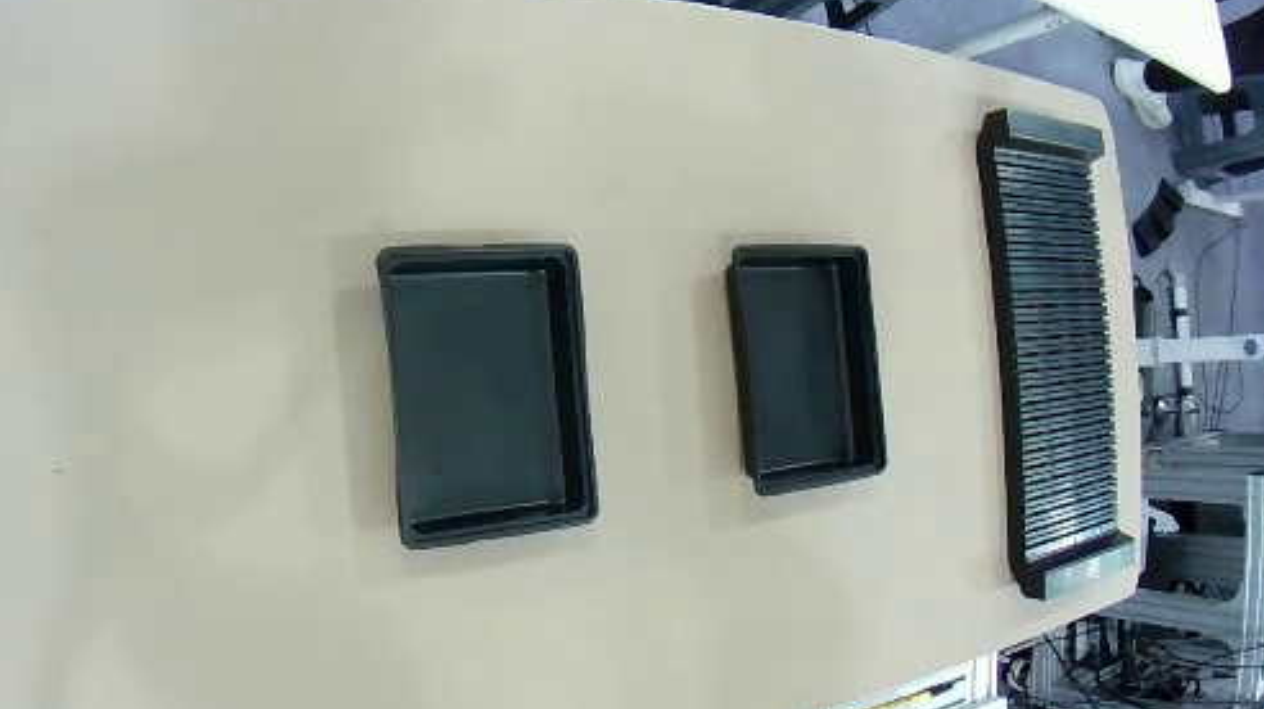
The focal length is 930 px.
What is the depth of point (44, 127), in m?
0.49
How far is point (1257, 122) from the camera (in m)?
2.20
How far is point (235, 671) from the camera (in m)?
0.56
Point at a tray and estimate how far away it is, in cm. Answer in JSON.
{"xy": [494, 443], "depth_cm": 62.6}
